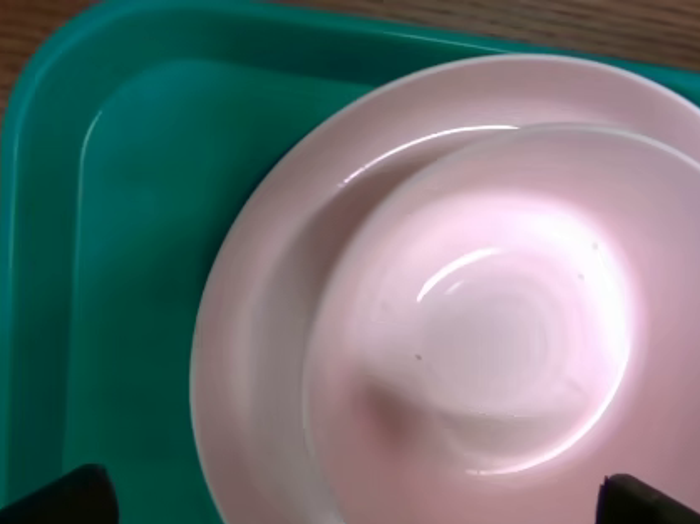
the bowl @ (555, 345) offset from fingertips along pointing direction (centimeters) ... 8.1
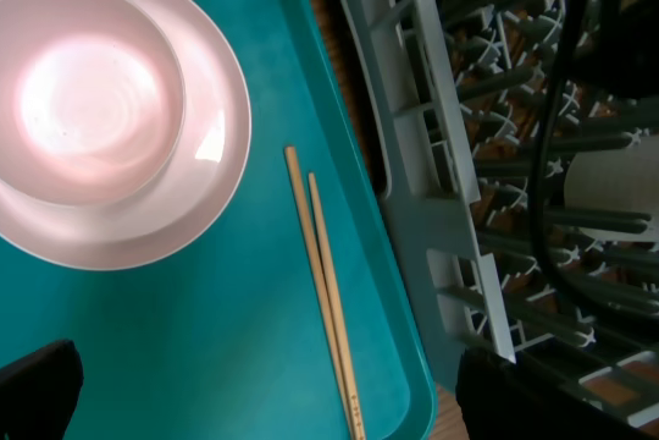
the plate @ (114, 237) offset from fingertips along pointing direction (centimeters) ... 16.2
